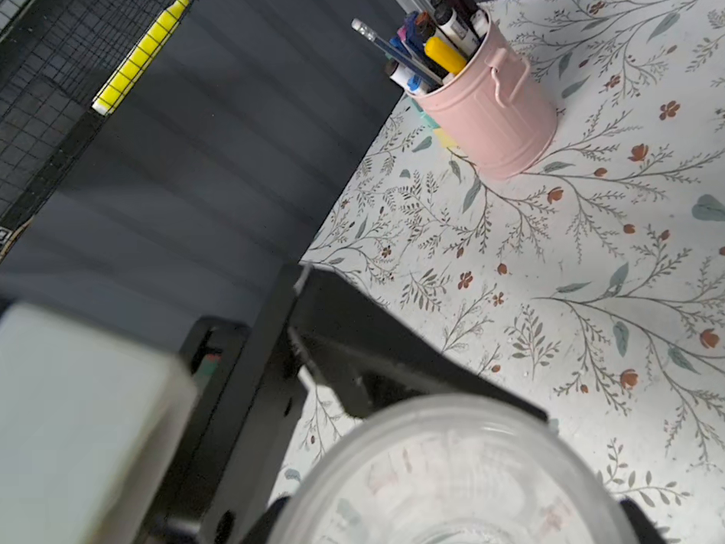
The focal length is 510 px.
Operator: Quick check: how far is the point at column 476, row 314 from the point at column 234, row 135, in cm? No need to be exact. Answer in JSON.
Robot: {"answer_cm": 40}
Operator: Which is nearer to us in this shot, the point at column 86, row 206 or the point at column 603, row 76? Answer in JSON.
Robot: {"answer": "point at column 603, row 76"}
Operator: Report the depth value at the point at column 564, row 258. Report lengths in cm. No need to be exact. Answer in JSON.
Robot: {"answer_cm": 38}
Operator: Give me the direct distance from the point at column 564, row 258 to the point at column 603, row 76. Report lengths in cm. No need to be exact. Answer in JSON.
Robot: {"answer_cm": 18}
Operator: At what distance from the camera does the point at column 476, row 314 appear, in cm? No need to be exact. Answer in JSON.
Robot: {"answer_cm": 43}
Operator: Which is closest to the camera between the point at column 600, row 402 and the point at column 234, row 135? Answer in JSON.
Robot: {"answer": "point at column 600, row 402"}
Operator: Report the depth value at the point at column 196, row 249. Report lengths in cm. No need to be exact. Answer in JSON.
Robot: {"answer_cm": 69}
